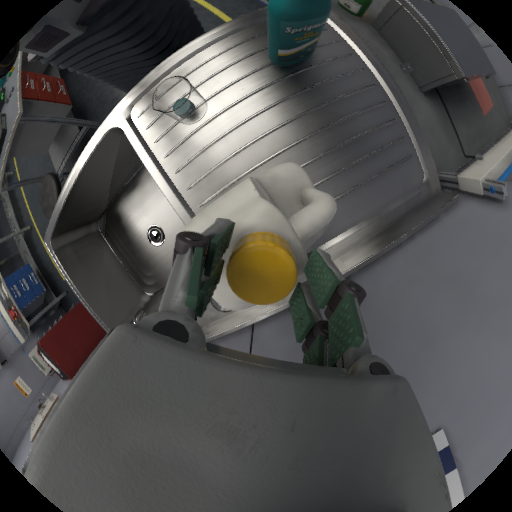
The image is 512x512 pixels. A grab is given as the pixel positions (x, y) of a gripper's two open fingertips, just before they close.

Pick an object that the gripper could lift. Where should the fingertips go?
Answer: [[174, 126], [205, 86]]

